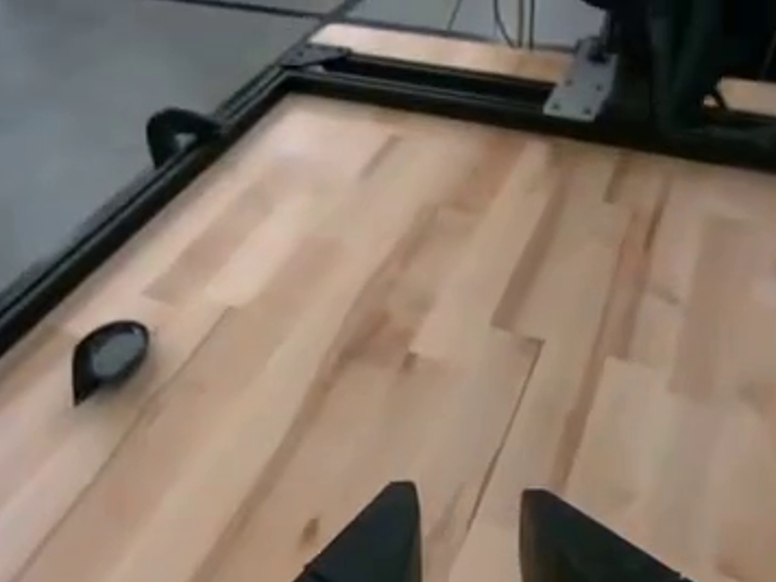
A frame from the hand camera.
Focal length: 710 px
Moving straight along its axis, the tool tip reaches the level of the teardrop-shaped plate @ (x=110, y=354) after 0.371 meters.
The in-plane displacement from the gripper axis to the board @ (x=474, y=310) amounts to 0.033 meters right and 0.065 meters down.
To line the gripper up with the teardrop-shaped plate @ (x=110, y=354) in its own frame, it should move 0.222 meters left and 0.085 meters down.
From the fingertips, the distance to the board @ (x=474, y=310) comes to 0.423 meters.
